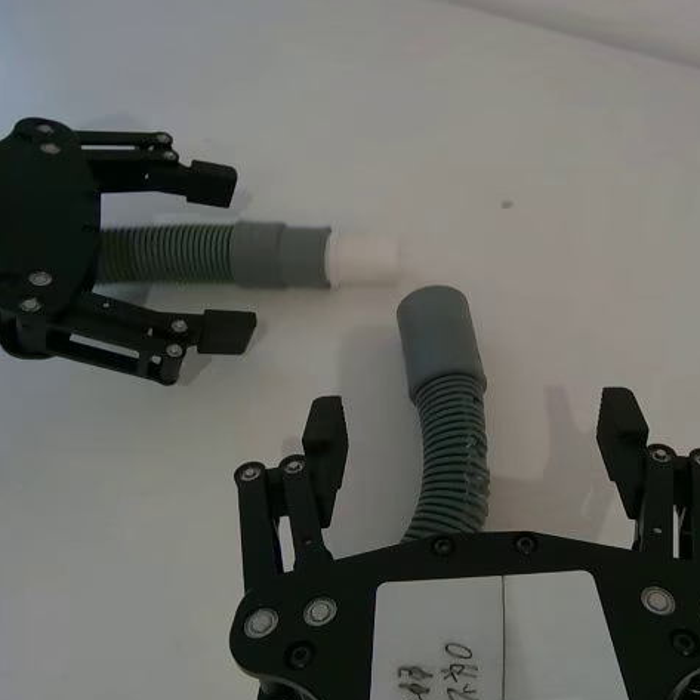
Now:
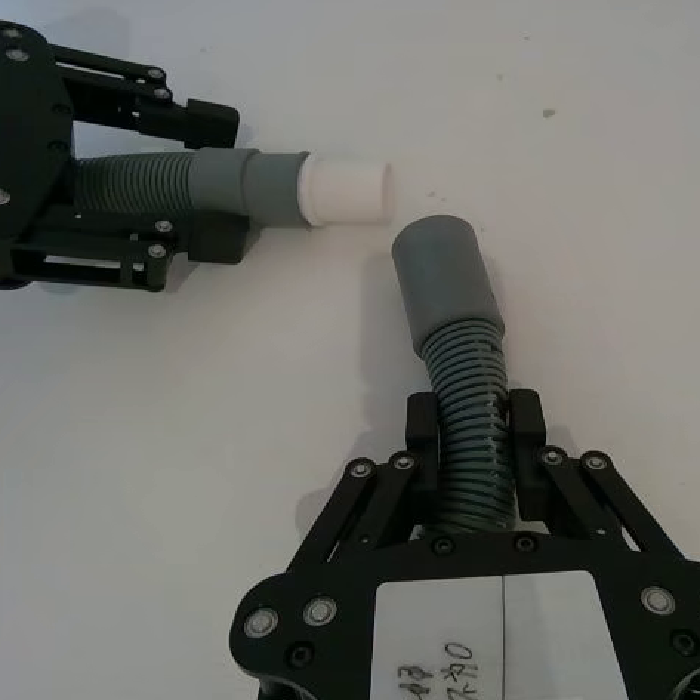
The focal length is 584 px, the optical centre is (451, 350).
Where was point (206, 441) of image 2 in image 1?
[209, 487]
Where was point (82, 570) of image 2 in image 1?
[94, 599]
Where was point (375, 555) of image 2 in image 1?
on the gripper
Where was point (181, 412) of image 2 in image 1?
[187, 462]
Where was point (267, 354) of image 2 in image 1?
[264, 414]
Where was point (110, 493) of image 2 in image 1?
[122, 531]
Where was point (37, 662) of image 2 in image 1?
[50, 680]
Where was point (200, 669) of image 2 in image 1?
[196, 686]
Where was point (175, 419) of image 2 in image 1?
[182, 468]
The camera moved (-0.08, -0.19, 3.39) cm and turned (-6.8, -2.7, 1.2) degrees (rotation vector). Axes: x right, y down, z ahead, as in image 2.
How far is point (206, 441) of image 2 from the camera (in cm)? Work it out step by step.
In image 1: (209, 487)
Lens distortion: small
Without the rotation = (209, 487) rotated by (6.8, 2.7, -1.2) degrees = (247, 418)
Shift in x = 247 − 206 = 41 px
Pixels from centre = 247 − 451 = -204 px
Depth = (focal length × move right − pixels from centre × move ahead) ÷ shift = (584 × (-0.08) − (-204) × 3.39) ÷ 41 = (-46.72 − (-691.56)) ÷ 41 = 644.84 ÷ 41 = 15.7 cm
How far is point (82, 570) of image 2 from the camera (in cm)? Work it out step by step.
In image 1: (94, 599)
Lens distortion: small
Without the rotation = (94, 599) rotated by (6.8, 2.7, -1.2) degrees = (149, 522)
Shift in x = 149 − 82 = 67 px
Pixels from centre = 149 − 451 = -302 px
Depth = (focal length × move right − pixels from centre × move ahead) ÷ shift = (584 × (-0.08) − (-302) × 3.39) ÷ 67 = (-46.72 − (-1023.78)) ÷ 67 = 977.06 ÷ 67 = 14.6 cm
